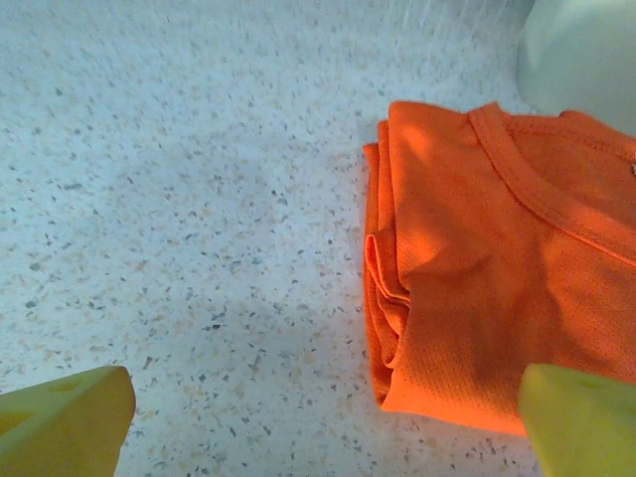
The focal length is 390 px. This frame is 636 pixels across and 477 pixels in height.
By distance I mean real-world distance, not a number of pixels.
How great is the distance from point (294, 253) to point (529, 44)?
0.738 feet

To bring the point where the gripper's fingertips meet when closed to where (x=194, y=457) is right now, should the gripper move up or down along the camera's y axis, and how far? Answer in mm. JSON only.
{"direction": "down", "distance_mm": 38}

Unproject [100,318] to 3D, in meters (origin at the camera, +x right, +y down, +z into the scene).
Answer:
(-0.087, 0.030, 0.153)

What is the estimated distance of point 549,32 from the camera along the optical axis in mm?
236

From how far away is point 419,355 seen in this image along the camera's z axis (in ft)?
0.420

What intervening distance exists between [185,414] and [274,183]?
113mm

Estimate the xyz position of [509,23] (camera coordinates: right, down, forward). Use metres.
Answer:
(0.152, -0.175, 0.308)

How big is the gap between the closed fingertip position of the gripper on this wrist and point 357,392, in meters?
0.060

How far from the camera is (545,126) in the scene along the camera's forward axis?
203mm

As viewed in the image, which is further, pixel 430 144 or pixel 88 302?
pixel 430 144

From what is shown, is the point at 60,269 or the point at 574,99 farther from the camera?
the point at 574,99

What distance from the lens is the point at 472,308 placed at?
142 mm

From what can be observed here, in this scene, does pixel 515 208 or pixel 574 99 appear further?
pixel 574 99

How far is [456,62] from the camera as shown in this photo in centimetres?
27.1

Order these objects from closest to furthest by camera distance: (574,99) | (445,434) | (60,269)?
(445,434), (60,269), (574,99)

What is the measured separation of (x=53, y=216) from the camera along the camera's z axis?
17.7 cm

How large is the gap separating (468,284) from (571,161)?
0.103 m

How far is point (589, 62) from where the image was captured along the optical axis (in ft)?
0.723

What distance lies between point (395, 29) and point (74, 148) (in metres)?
0.232

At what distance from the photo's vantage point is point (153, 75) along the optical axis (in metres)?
0.236

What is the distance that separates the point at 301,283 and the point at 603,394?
0.377ft

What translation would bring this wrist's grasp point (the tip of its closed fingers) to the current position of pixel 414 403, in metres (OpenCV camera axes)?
(0.030, 0.018, 0.034)

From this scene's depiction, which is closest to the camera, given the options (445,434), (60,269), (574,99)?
(445,434)

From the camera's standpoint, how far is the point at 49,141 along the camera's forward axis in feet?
0.658

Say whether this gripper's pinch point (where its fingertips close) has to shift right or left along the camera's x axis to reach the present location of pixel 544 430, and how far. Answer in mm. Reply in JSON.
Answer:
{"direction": "right", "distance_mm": 48}

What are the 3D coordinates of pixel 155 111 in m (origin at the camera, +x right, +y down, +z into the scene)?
(-0.093, -0.074, 0.219)

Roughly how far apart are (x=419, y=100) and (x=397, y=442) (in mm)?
196
